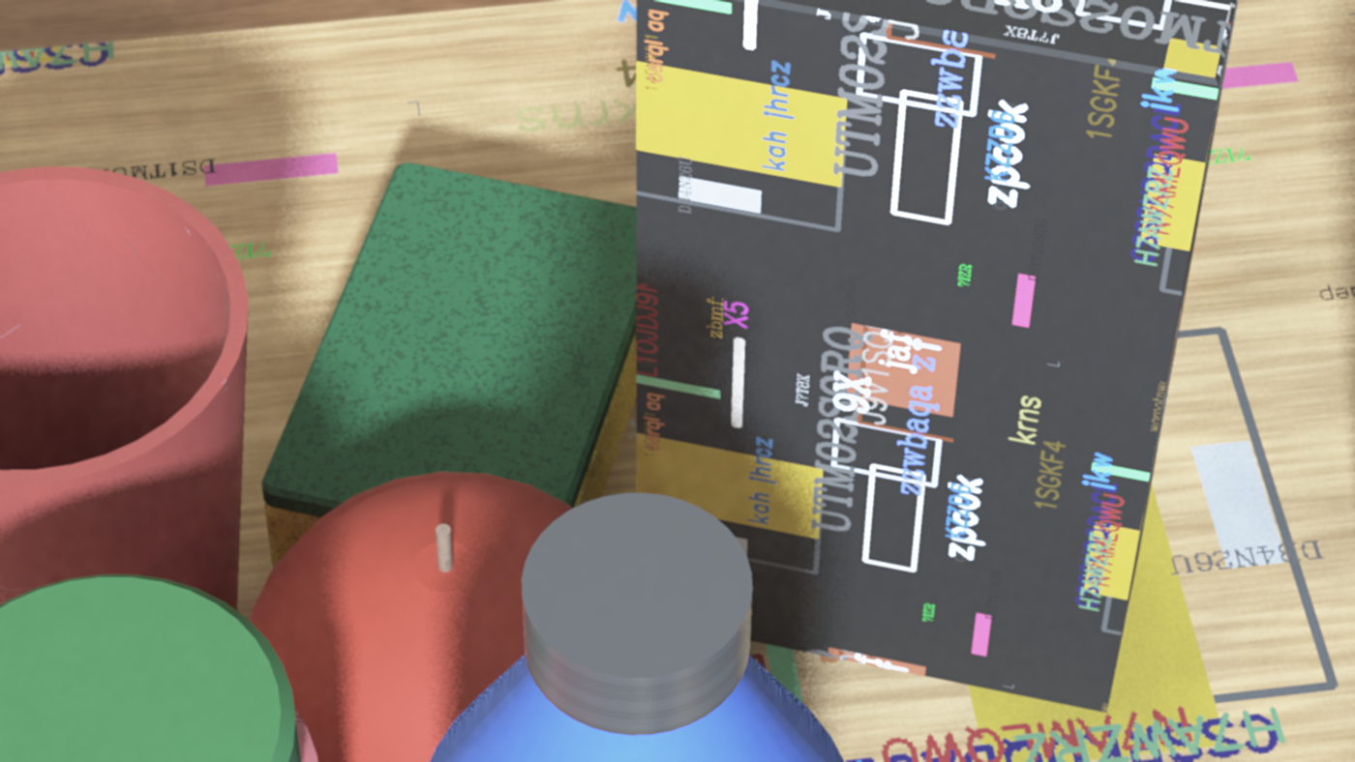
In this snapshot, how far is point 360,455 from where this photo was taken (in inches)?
26.67

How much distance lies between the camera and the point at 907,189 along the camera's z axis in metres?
0.578

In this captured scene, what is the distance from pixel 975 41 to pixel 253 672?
0.481 ft

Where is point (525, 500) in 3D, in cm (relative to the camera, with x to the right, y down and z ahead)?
(-2.7, 2.1, 62.4)

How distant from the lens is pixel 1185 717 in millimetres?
674

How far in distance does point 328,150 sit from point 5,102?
7.2cm

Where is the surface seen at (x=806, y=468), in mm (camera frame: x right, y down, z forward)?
(23, 16, 639)

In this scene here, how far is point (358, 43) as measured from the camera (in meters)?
0.788

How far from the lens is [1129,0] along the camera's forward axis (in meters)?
0.555

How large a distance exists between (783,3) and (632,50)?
23.5 centimetres

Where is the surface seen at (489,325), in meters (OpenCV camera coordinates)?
(-0.037, -0.011, 0.699)

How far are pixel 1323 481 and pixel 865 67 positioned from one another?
19.4 cm

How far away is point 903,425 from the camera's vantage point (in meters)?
0.624

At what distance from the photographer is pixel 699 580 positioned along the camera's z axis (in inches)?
18.24

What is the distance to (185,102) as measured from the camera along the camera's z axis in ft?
2.546

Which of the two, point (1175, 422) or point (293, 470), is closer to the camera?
point (293, 470)

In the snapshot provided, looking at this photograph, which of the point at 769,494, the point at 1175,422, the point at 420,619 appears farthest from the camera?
the point at 1175,422

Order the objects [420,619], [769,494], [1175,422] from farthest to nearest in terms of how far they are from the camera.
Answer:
[1175,422], [769,494], [420,619]

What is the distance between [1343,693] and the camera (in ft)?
2.224

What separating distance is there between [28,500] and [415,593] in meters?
0.067

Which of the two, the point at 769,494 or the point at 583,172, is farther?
the point at 583,172

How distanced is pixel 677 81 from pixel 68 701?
14.0 cm

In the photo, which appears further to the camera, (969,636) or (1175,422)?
(1175,422)
